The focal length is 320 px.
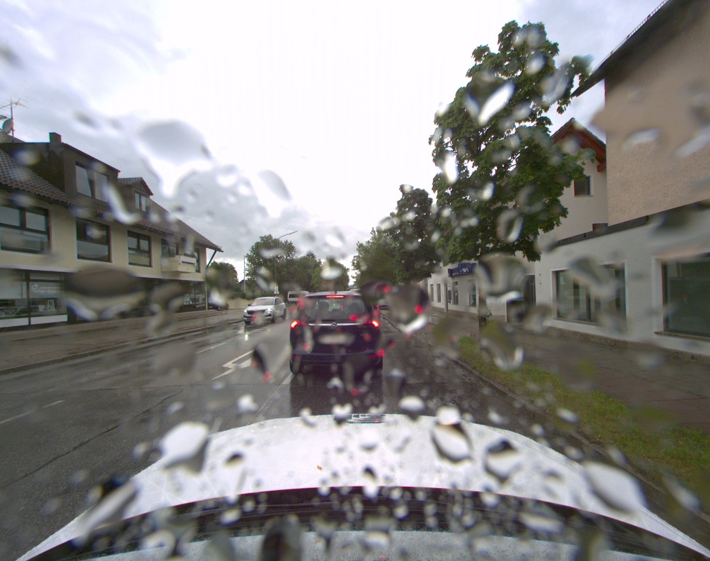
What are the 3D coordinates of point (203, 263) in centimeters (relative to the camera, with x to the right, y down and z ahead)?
(-1400, -152, 2935)

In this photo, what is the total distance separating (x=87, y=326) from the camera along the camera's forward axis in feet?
50.5

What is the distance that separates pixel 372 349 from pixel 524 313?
55.8 ft

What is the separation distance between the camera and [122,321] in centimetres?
1763

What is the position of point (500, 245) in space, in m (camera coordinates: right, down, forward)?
(3.29, -0.77, 7.15)

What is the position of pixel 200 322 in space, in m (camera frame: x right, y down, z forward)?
(-10.16, 2.76, 20.68)

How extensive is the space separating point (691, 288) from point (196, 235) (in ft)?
104

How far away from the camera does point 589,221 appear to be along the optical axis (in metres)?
15.7

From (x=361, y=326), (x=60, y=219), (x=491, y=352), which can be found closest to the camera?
(x=361, y=326)

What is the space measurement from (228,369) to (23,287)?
1426cm

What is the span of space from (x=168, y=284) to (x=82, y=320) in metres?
13.6

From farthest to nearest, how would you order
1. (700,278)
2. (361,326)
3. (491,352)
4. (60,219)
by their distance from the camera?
(60,219)
(700,278)
(491,352)
(361,326)

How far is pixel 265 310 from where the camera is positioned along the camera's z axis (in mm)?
19117

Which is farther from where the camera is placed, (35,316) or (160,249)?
(160,249)

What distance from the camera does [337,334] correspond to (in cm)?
552

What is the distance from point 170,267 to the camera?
75.8ft

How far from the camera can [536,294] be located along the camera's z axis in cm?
1136

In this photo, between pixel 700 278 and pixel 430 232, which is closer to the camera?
pixel 700 278

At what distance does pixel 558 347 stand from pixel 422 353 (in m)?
3.50

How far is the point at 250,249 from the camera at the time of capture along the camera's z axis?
1923 inches

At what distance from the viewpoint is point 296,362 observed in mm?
5504

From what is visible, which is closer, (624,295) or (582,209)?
(624,295)

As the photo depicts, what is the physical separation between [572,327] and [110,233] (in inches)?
920
